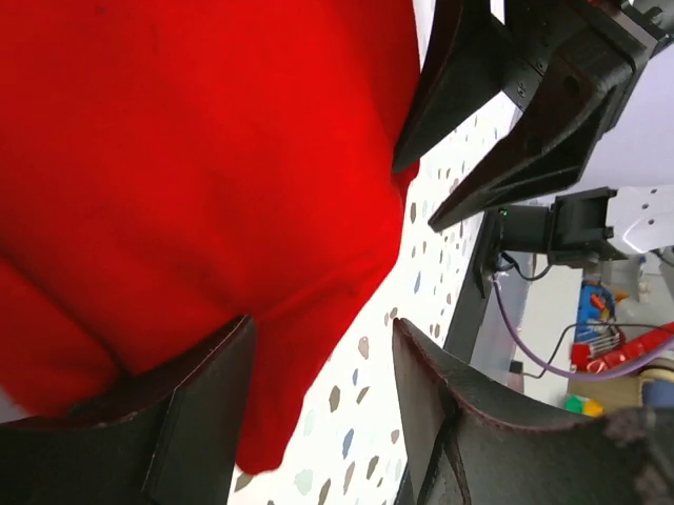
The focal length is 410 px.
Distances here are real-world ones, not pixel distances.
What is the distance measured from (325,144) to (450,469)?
0.136 meters

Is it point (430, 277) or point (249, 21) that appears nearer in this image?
point (249, 21)

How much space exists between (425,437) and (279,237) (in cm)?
9.4

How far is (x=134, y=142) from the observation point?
0.107 meters

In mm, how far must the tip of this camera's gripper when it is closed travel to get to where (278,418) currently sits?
55

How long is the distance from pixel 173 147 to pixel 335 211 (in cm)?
8.2

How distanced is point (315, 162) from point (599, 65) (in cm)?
10.6

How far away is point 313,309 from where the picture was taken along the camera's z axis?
0.180 m

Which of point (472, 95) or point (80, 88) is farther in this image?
point (472, 95)

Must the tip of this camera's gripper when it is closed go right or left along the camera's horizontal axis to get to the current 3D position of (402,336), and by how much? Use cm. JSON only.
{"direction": "right", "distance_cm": 2.6}

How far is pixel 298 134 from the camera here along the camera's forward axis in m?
0.160

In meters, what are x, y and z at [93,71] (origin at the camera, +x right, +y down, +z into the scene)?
(-0.060, -0.044, 0.096)

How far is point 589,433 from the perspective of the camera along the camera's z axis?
3.8 centimetres

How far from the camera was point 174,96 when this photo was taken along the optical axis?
11.5 centimetres

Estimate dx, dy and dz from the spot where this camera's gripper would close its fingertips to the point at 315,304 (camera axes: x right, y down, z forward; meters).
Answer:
(-0.004, -0.003, 0.032)

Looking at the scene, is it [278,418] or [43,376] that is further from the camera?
[278,418]

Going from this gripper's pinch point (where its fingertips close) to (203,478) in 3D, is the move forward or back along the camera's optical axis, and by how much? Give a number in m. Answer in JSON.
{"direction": "back", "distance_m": 0.055}

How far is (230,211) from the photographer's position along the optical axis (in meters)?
0.139

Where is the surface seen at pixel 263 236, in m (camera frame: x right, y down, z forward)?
(-0.030, -0.007, 0.153)

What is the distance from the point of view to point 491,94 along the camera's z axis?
0.238 m

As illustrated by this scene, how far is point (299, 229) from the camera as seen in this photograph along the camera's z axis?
167 millimetres

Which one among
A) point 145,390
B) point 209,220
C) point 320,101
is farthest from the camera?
point 320,101

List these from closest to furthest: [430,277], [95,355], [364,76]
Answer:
1. [95,355]
2. [364,76]
3. [430,277]

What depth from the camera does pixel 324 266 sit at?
7.13 inches

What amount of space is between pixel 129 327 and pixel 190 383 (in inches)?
1.50

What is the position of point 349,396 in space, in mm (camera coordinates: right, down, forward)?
(3, 85, 250)

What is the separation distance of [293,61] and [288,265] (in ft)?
0.255
